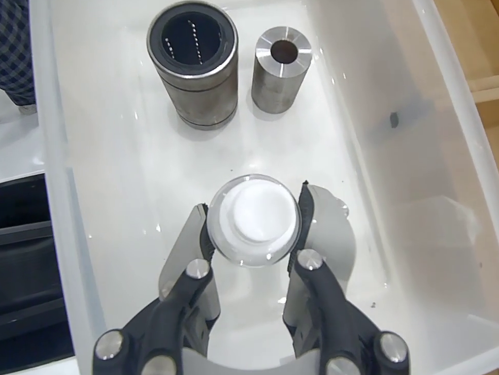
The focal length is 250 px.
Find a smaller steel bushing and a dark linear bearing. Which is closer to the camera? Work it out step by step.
Smaller steel bushing: pixel (282, 68), depth ≈ 16.0 cm
Dark linear bearing: pixel (195, 66), depth ≈ 13.7 cm
Compare the depths: 13.7 < 16.0
Closer: dark linear bearing
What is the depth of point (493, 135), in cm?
22.2
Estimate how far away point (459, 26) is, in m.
0.231
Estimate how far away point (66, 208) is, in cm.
9.5
